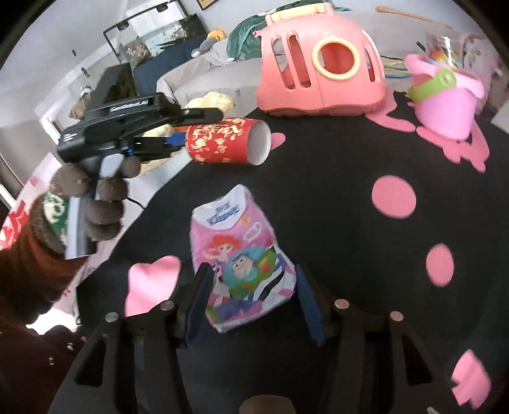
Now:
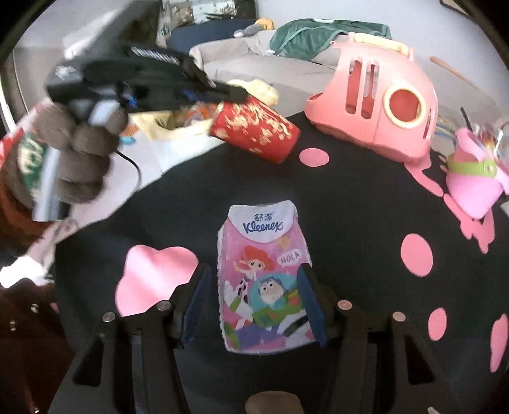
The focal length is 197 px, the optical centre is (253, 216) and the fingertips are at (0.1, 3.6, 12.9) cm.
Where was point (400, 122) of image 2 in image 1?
[340, 75]
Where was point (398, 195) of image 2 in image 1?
[361, 145]
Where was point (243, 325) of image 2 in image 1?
[221, 302]
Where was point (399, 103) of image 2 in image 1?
[330, 59]
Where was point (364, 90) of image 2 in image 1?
[293, 62]
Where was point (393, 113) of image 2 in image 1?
[329, 70]
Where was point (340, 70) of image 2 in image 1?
[267, 54]
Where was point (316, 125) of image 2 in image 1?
[269, 113]
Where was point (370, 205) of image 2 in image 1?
[330, 164]
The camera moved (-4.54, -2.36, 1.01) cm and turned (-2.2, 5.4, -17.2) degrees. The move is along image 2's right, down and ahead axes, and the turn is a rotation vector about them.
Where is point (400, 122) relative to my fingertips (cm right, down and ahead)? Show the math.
Match in image 1: (340, 75)
Lens distortion: too large to triangulate
Depth ≈ 16.2 cm
Right of the camera ≈ 17.4 cm
Down from the camera ≈ -11.1 cm
From the fingertips = (right, down, depth) - fingertips = (17.4, -11.1, 16.2) - (0.1, 3.6, 12.9) = (17.3, -14.7, 3.3) cm
Between the fingers? no
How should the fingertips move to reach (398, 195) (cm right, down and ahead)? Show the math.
Match in image 1: (361, 145)
Lens distortion: too large to triangulate
Depth ≈ 17.4 cm
Right of the camera ≈ 16.1 cm
Down from the camera ≈ -2.4 cm
From the fingertips = (right, down, depth) - fingertips = (16.1, -2.4, 17.4) - (0.1, 3.6, 12.9) = (16.0, -6.0, 4.5) cm
Between the fingers? no
